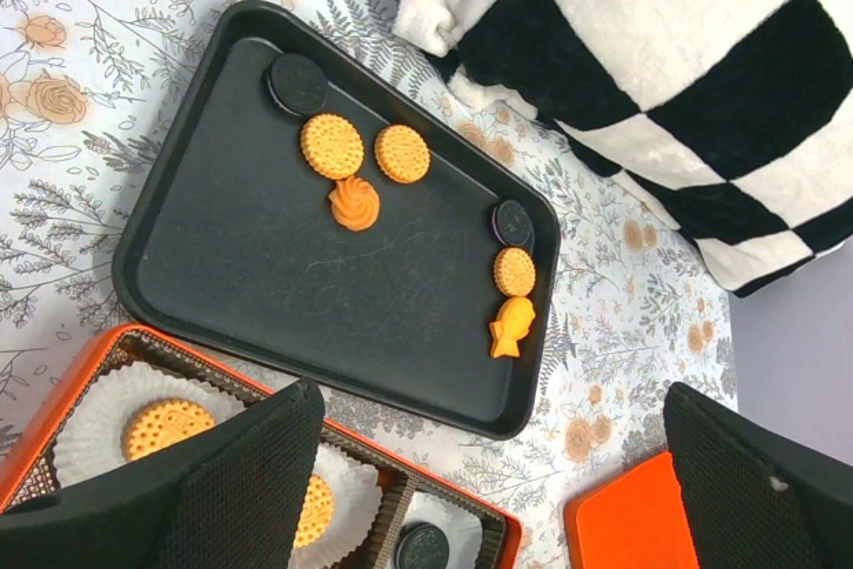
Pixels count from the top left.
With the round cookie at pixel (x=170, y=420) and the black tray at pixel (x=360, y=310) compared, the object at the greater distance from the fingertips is the black tray.
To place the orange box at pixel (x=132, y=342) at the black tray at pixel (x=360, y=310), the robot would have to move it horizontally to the right in the image.
